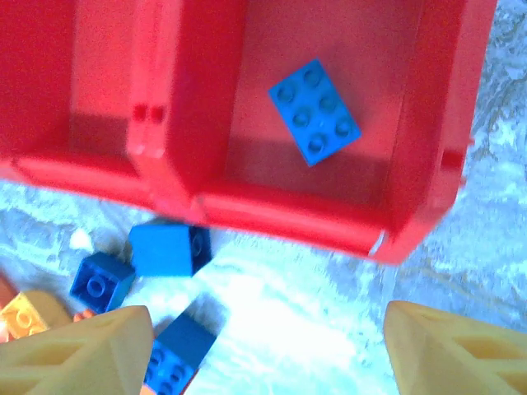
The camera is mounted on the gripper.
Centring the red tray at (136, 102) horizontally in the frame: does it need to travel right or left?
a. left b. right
b
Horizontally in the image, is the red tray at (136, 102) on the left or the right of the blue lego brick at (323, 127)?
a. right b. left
b
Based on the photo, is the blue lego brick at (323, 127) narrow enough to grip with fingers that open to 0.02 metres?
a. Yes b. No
b
